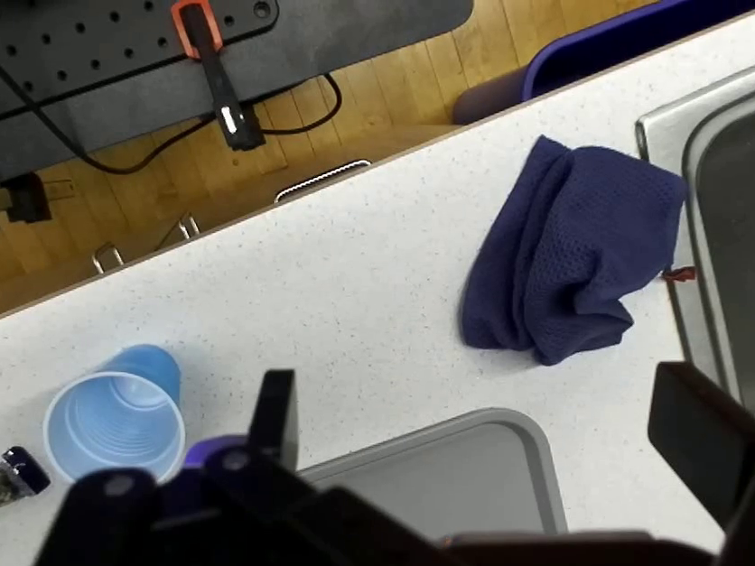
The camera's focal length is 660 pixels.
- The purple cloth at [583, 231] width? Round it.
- About 13 cm.
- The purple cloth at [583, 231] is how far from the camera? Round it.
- The purple cloth at [583, 231] sits about 50 cm away.
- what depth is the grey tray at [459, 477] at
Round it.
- About 63 cm.
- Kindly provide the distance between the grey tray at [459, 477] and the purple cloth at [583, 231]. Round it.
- Close to 26 cm.
